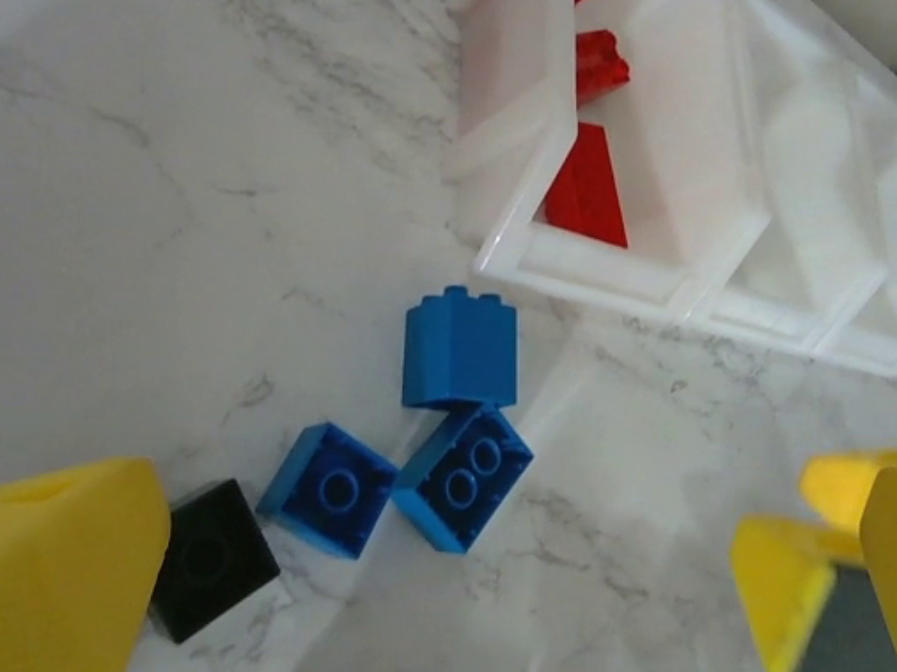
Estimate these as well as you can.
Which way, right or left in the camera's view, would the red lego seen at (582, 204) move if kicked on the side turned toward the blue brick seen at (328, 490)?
right
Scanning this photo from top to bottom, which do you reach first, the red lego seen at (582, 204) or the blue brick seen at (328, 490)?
the red lego
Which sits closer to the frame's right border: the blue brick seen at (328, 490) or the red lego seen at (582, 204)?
the red lego
